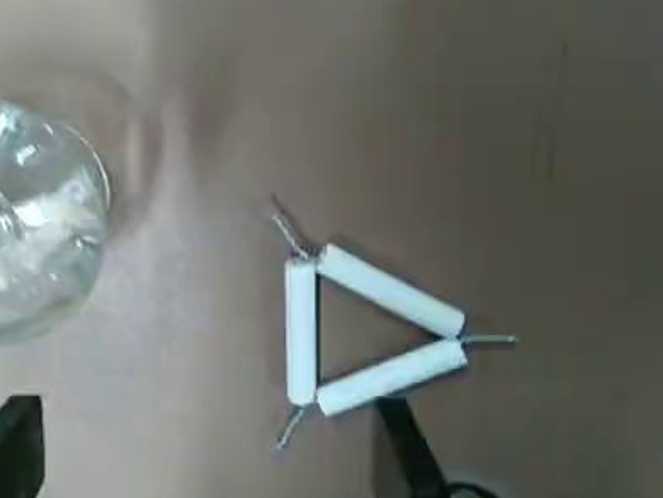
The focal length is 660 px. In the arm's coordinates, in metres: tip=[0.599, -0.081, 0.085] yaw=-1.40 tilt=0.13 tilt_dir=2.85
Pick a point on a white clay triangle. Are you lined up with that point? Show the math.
White clay triangle: at (366, 333)
Going straight down, the gripper lands at: (241, 280)
Offset right in the picture ~ 0.045 m
Offset up in the picture ~ -0.021 m
Picture right, in the arm's axes = (cos(yaw), sin(yaw)) = (cos(-1.40), sin(-1.40)) = (0.170, -0.985)
Picture up, in the arm's axes = (-sin(yaw), cos(yaw)) = (0.985, 0.170)
Move = offset right * picture right + offset up * picture up = 0.045 * (0.170, -0.985) + (-0.021) * (0.985, 0.170) = (-0.013, -0.048) m
Target = tip + move = (0.599, -0.081) + (-0.013, -0.048) = (0.586, -0.129) m
Distance to move = sqrt((-0.013)**2 + (-0.048)**2) = 0.050 m
Lined up (within 0.02 m)? 0.050 >= 0.02, so no
